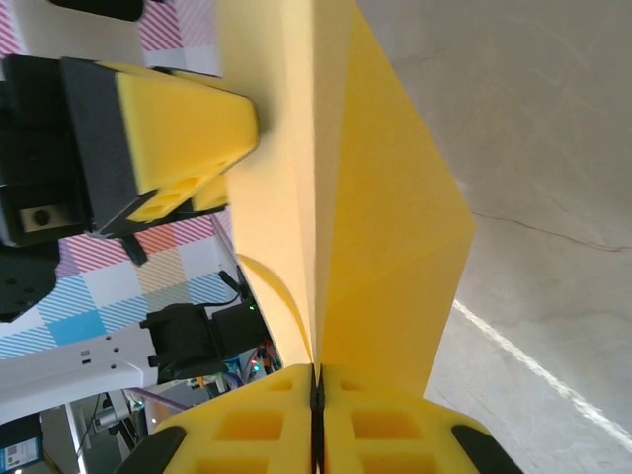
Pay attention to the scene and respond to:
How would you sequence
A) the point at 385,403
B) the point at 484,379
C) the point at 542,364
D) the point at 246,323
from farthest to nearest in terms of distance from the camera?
the point at 246,323, the point at 484,379, the point at 542,364, the point at 385,403

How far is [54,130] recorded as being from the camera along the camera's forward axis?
5.61 inches

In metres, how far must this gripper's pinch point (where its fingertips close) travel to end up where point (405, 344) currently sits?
0.03

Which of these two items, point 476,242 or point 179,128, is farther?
point 476,242

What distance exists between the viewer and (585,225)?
10.4cm

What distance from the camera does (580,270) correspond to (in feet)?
0.36

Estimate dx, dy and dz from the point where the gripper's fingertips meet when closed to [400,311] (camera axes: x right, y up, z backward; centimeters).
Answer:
(2.3, 1.5, -1.4)

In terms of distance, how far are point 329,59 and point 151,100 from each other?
52 millimetres

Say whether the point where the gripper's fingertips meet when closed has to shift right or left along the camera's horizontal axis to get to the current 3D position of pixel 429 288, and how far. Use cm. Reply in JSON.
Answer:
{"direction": "right", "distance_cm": 3.1}

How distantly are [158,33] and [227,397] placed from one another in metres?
0.63

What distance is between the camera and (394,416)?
0.224ft

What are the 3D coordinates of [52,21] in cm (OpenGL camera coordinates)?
(-9.9, 8.3, -14.7)

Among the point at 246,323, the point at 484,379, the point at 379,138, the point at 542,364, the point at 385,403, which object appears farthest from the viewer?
the point at 246,323

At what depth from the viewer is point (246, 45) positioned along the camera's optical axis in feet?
0.40

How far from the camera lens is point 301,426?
62mm

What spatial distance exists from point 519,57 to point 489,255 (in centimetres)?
6.4

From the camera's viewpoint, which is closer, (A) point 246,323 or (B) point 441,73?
(B) point 441,73

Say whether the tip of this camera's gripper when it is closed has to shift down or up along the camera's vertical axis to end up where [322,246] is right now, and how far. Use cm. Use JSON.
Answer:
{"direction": "up", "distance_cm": 3.3}

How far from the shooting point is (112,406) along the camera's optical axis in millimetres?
913

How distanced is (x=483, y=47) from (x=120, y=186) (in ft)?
0.40

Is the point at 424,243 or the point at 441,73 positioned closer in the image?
the point at 424,243

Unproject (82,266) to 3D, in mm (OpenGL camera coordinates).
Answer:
(-401, -49, -676)

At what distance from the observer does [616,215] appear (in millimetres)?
96

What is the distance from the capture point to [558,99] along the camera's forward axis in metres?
0.10

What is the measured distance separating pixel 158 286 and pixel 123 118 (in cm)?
70.9

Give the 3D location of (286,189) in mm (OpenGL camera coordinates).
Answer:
(-7, 15, -117)
